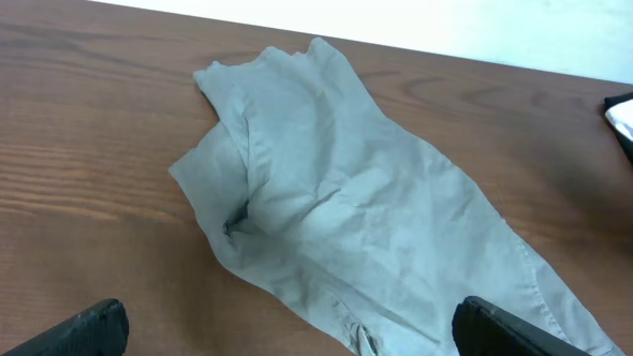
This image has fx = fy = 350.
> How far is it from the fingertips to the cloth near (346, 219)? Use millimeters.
283 millimeters away.
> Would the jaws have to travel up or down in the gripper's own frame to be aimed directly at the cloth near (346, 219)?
It's down in the gripper's frame.
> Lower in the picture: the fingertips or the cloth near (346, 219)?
In the picture, the fingertips appear lower than the cloth near (346, 219).
